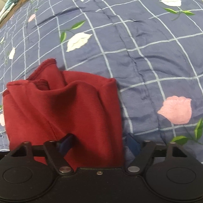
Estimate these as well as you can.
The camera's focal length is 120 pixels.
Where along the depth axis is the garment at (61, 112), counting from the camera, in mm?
134mm
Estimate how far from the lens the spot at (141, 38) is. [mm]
167mm
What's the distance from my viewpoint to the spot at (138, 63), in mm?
164mm
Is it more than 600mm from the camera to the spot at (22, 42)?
No
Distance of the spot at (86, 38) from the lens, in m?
0.196m
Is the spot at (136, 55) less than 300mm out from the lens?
Yes
